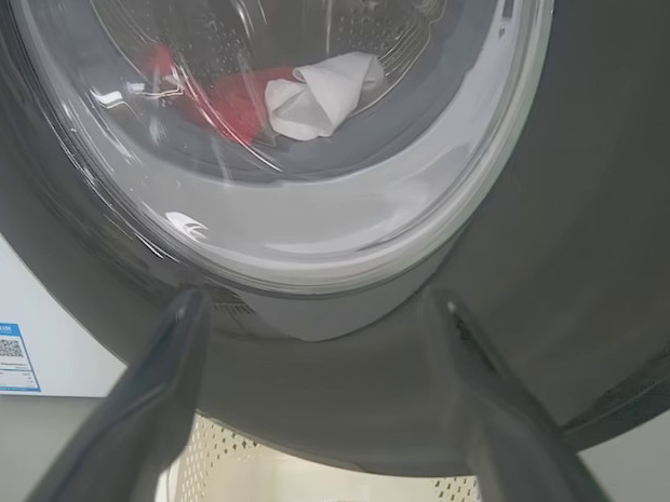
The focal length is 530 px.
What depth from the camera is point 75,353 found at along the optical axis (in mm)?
551

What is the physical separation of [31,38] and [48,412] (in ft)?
1.433

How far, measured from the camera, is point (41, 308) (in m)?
0.507

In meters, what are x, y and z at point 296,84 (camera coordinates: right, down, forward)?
(-0.036, -0.153, 0.492)

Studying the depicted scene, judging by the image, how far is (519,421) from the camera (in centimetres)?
7.2

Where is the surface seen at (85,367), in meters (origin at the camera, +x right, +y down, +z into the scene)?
(-0.273, 0.129, 0.565)

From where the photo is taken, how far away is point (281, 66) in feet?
1.581

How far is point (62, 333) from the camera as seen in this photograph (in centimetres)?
53.0

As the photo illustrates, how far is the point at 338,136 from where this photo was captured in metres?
0.486

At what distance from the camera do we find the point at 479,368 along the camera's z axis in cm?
8.1

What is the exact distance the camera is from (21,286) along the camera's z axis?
0.489m

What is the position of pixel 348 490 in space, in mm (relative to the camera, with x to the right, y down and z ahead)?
(15, 266, 577)

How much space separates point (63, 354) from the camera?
55.2 centimetres
